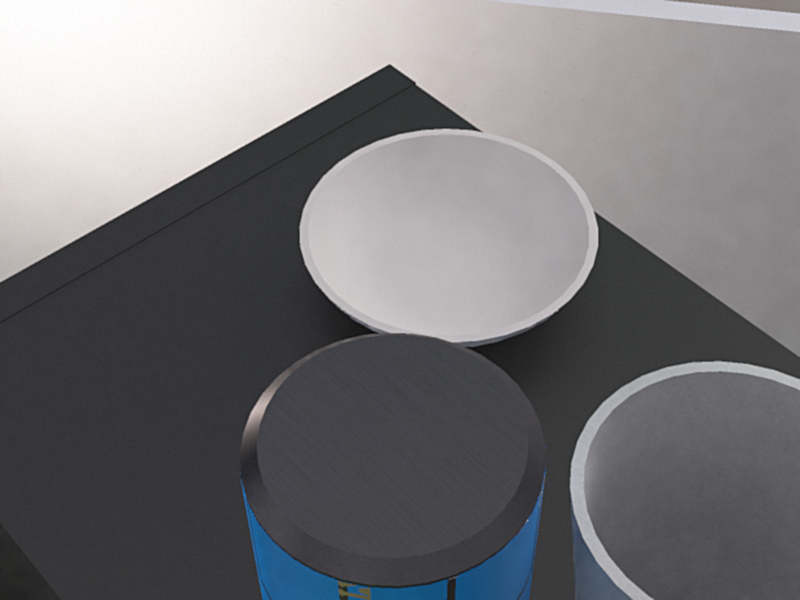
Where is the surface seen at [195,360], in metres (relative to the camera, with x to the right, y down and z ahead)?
(-0.071, 0.021, 0.451)

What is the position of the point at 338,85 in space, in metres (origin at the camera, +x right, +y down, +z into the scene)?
(-0.045, -0.157, 0.954)

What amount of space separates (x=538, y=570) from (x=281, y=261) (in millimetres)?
155

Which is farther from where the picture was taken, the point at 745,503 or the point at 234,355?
the point at 234,355

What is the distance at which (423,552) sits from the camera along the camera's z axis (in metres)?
0.261

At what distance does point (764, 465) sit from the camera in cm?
33.4

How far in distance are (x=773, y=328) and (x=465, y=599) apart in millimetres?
842

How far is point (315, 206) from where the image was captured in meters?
0.468

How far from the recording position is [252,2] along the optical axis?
2.993 ft

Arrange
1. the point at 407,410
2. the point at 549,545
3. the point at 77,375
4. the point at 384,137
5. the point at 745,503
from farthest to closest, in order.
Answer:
the point at 384,137, the point at 77,375, the point at 549,545, the point at 745,503, the point at 407,410

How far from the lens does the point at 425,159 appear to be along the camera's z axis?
1.621ft

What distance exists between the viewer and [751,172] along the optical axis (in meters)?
0.944

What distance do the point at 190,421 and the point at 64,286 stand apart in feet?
0.263

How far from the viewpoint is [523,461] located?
0.902ft

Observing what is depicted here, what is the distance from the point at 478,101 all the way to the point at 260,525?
0.702 m

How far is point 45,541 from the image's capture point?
404mm

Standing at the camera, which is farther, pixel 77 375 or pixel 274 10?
pixel 274 10

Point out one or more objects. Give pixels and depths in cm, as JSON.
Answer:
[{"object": "bowl", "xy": [449, 236], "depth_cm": 48.3}]
